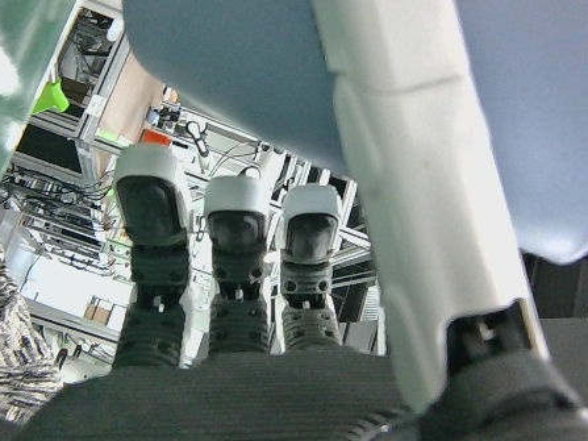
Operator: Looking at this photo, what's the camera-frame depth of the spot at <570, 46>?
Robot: 0.087 m
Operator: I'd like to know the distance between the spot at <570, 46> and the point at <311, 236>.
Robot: 0.121 m
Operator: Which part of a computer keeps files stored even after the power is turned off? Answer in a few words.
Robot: The storage drive (SSD or hard disk)
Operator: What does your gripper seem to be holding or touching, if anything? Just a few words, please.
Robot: A smooth, rounded, pale blue-grey object
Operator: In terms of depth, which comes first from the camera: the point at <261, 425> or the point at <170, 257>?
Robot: the point at <261, 425>
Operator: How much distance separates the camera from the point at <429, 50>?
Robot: 0.071 m
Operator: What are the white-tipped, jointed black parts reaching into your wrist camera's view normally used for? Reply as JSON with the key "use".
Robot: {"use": "grasping and handling objects"}
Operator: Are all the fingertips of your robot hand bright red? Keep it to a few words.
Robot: No, they're white and dark
